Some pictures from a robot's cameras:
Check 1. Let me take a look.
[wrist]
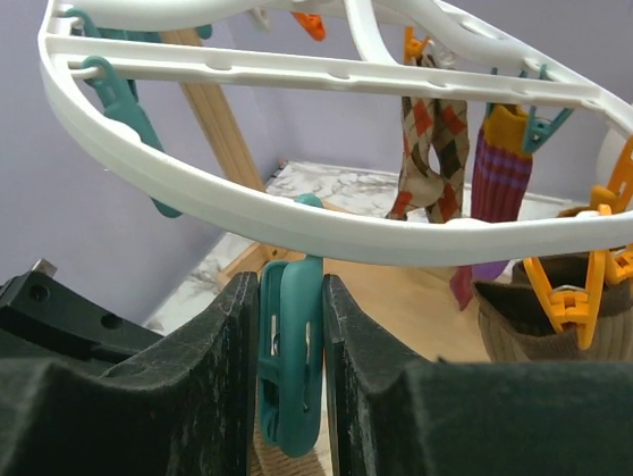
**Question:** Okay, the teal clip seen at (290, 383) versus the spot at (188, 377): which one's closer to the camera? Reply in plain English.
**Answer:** Of the teal clip seen at (290, 383) and the spot at (188, 377), nearest the camera position is the spot at (188, 377).

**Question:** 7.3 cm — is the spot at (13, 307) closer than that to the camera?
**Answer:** No

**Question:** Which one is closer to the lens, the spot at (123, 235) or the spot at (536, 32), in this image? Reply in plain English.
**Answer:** Comparing how far the spot at (123, 235) and the spot at (536, 32) are from the camera, the nearer is the spot at (536, 32).

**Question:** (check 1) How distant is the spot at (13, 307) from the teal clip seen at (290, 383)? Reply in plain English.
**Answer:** From the teal clip seen at (290, 383) to the spot at (13, 307) it is 12.3 cm.

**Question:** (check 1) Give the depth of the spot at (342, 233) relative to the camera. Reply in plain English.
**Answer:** Seen from the camera, the spot at (342, 233) lies at a depth of 13.1 cm.

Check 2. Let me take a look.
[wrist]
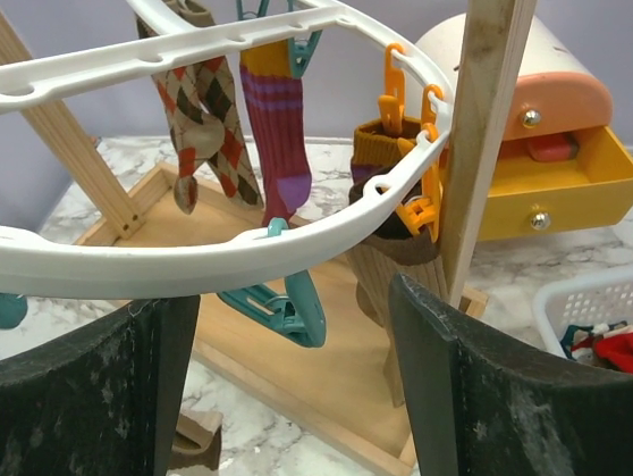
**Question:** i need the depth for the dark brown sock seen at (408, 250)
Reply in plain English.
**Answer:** Seen from the camera, the dark brown sock seen at (408, 250) lies at a depth of 26.4 cm.

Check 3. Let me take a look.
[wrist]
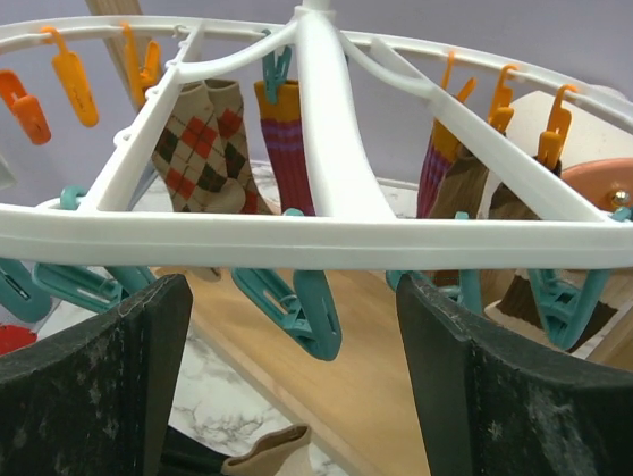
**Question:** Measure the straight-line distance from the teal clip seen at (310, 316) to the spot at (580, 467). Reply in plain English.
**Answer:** Measured point to point, the teal clip seen at (310, 316) and the spot at (580, 467) are 10.7 cm apart.

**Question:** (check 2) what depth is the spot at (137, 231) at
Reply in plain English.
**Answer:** The spot at (137, 231) sits 73.5 cm from the camera.

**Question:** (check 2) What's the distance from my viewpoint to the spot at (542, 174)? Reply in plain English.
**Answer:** Along the camera's viewing axis, the spot at (542, 174) is 59.2 cm out.

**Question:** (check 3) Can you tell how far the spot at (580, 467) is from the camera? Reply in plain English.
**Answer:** By my estimate, the spot at (580, 467) is 5.5 cm from the camera.

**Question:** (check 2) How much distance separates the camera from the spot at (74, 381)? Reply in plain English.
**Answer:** The distance between the camera and the spot at (74, 381) comes out to 7.3 cm.

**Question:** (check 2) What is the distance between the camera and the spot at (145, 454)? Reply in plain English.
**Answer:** The spot at (145, 454) has a depth from the camera of 10.3 cm.

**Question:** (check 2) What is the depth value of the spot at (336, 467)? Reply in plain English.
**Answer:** The spot at (336, 467) is at a depth of 49.8 cm.

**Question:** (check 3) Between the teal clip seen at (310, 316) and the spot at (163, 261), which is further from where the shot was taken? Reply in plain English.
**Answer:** Between the spot at (163, 261) and the teal clip seen at (310, 316), the object deeper in the scene is the teal clip seen at (310, 316).

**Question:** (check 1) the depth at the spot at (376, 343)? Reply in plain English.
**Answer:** From where the picture was taken, the spot at (376, 343) is about 8.7 cm away.

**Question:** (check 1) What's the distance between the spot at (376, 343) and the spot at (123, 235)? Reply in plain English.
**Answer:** Between the spot at (376, 343) and the spot at (123, 235), the distance is 75.2 cm.

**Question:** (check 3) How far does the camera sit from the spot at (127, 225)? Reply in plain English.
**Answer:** The camera is separated from the spot at (127, 225) by 11.6 cm.

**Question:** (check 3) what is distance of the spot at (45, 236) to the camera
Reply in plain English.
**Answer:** The depth at the spot at (45, 236) is 11.5 cm.

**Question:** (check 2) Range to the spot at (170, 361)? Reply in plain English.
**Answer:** The depth at the spot at (170, 361) is 12.1 cm.

